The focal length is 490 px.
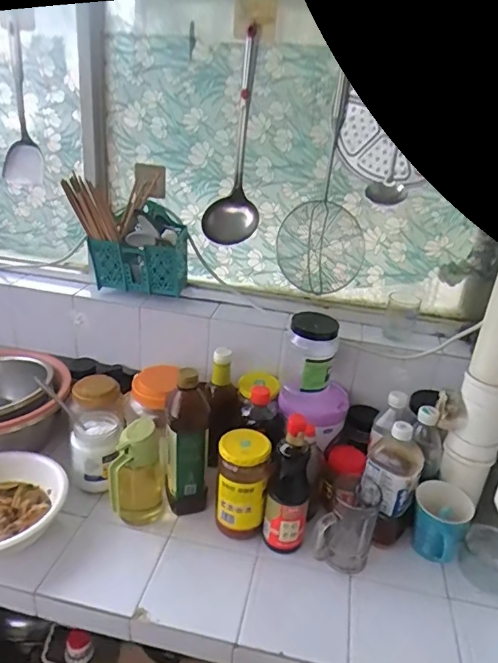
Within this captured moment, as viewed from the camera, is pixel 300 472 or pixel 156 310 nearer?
pixel 300 472

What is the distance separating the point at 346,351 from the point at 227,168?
1.390ft

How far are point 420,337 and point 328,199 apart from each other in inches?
12.58

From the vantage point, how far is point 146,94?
3.051ft

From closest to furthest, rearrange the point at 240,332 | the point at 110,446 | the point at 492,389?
the point at 492,389, the point at 110,446, the point at 240,332

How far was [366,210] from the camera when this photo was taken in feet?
3.06

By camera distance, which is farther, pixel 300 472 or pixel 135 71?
pixel 135 71

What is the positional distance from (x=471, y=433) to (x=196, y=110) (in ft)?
2.49

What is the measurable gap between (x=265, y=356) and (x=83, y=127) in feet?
1.93

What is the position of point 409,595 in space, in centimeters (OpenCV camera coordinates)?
(25.2, 41.4, 76.8)

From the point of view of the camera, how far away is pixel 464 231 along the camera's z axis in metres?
0.92

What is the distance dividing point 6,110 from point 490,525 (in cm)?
120.2

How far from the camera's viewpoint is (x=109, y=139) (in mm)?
978

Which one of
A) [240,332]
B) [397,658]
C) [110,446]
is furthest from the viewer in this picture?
[240,332]

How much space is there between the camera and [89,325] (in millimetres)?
1047

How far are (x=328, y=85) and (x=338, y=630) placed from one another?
0.90 metres

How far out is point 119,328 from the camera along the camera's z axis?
1038 mm

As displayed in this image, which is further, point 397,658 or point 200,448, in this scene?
point 200,448

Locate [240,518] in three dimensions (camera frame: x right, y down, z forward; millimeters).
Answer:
(-15, 307, 803)

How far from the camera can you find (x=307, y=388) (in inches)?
34.79

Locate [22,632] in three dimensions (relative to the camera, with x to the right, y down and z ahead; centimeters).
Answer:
(-49.6, 66.0, 107.4)

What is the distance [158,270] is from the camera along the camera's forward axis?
97.0 centimetres

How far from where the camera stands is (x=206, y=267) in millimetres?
1044
